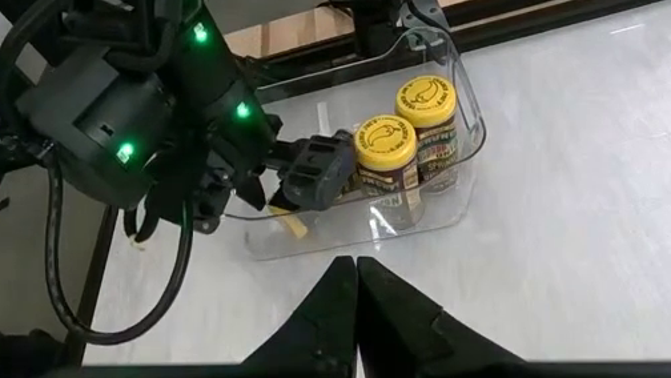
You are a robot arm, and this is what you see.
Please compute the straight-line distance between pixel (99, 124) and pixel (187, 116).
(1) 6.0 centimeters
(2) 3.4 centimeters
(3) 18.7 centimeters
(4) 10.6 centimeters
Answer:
1
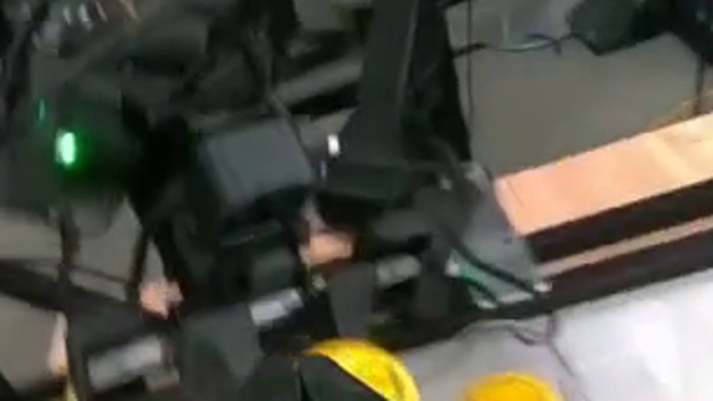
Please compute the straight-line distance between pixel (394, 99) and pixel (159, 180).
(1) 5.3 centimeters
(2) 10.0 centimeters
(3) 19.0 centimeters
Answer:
3
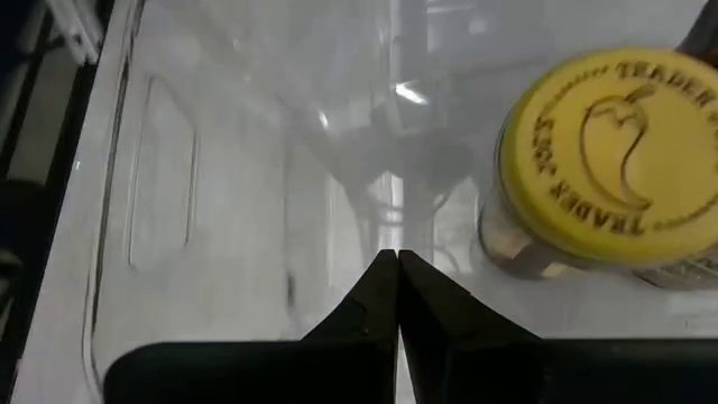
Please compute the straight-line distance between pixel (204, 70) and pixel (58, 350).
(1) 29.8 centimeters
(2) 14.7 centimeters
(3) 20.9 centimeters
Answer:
3
